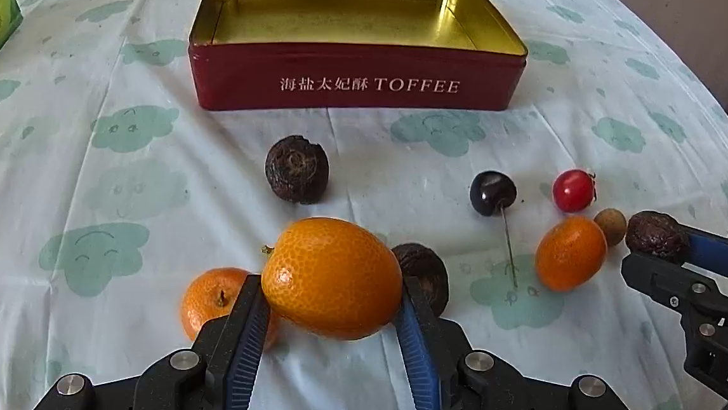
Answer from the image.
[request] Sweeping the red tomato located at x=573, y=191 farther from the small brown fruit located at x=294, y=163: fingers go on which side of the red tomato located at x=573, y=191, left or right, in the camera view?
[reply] Left
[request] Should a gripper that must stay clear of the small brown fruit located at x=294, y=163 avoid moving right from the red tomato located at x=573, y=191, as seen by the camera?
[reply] No
